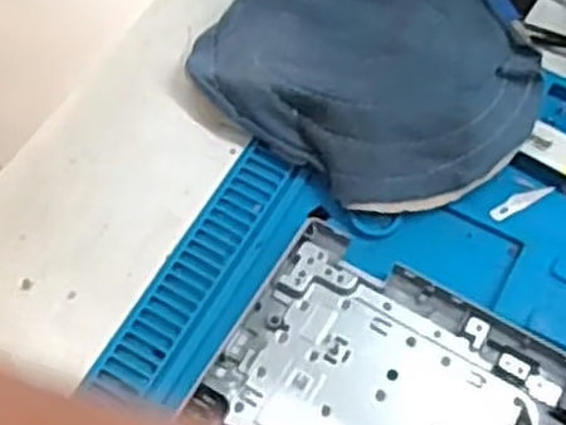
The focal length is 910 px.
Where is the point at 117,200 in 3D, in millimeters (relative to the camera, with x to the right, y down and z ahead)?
(-79, -6, 432)

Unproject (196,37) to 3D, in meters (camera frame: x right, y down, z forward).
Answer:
(-0.046, -0.094, 0.480)

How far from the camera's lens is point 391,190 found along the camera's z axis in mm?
419

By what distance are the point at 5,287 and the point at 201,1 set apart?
0.189 meters

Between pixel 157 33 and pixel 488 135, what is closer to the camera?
pixel 488 135

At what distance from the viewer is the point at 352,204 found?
1.372ft

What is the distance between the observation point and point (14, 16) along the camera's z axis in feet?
4.706

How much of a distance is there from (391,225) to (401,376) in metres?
0.072

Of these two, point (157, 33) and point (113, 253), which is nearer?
point (113, 253)

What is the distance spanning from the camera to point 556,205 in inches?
17.00

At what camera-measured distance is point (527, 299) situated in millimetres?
403

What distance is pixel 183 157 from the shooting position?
0.443m

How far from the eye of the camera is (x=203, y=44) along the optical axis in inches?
18.43

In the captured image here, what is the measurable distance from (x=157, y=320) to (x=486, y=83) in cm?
19.3

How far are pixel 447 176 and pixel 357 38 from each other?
85 mm

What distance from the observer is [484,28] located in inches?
17.84

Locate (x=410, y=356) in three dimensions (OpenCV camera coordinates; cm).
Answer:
(5.4, 6.1, 39.1)

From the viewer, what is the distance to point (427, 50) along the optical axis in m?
0.449

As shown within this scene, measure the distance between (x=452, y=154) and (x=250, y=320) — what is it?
0.403 ft

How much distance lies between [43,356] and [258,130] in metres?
0.146
